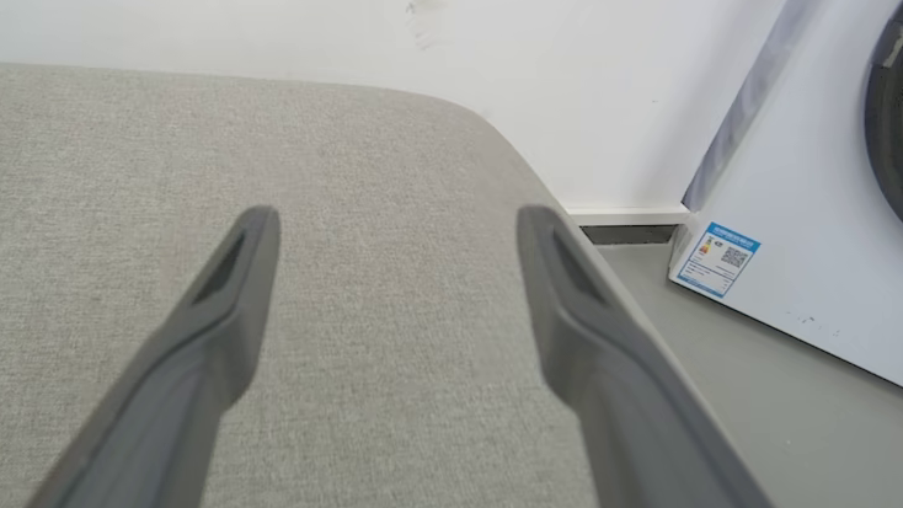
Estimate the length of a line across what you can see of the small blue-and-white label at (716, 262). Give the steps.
Physical size ~ 9.4 cm
Endpoints: (701, 289), (734, 231)
Apparent size = sqrt((734 - 701)**2 + (289 - 231)**2) = 67 px
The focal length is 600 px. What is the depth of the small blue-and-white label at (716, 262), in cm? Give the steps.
Depth = focal length * physical size / apparent size = 600 * 9.4 / 67 = 84.2 cm
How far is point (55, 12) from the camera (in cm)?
58.9
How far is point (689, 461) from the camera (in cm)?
6.4
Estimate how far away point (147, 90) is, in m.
0.424
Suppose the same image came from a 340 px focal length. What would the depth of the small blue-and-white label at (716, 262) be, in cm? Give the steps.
Depth = focal length * physical size / apparent size = 340 * 9.4 / 67 = 47.7 cm
